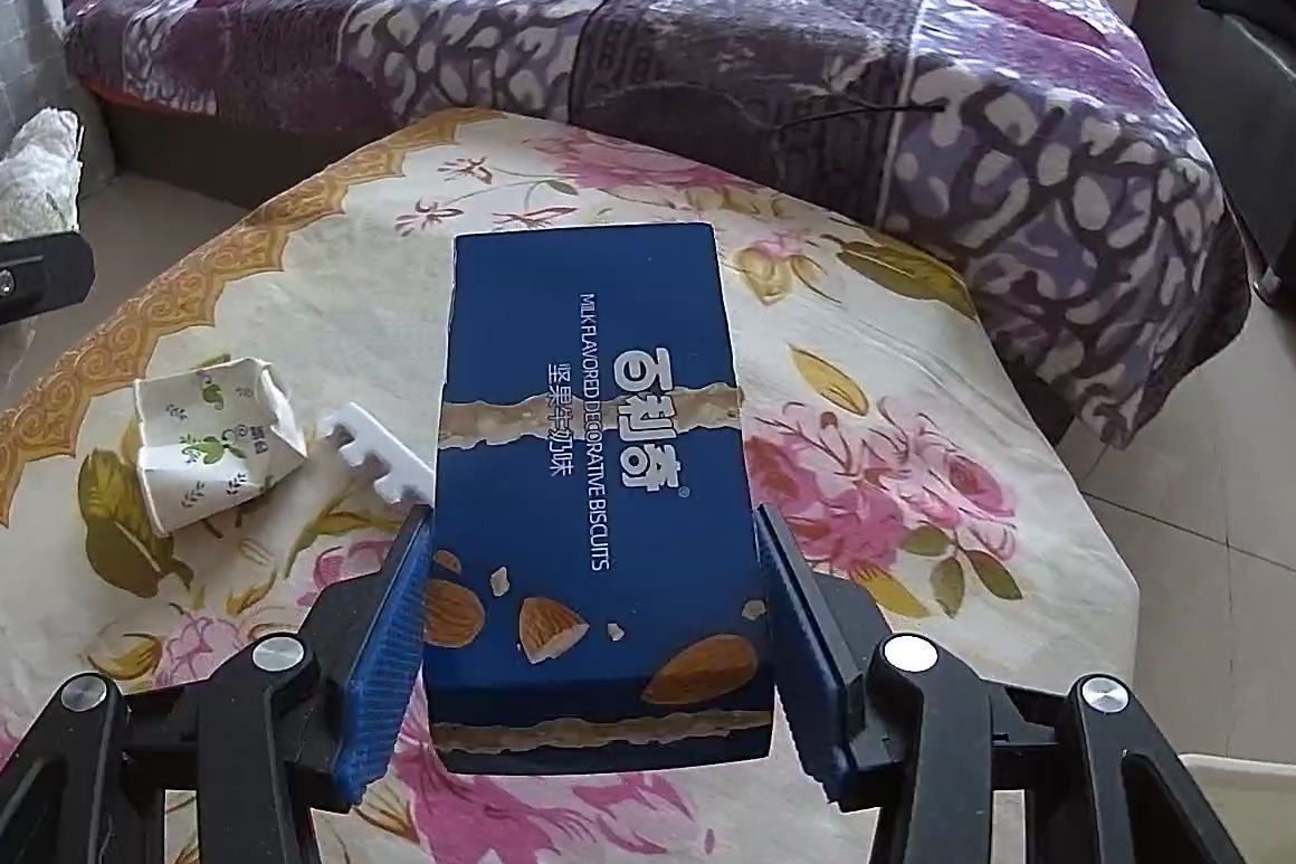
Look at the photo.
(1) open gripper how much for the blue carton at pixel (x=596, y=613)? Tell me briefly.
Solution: The width of the blue carton at pixel (x=596, y=613) is 5.2 centimeters.
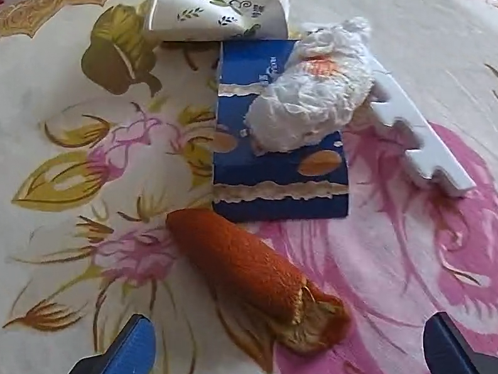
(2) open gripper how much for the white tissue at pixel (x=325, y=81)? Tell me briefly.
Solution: The width of the white tissue at pixel (x=325, y=81) is 3.3 centimeters.
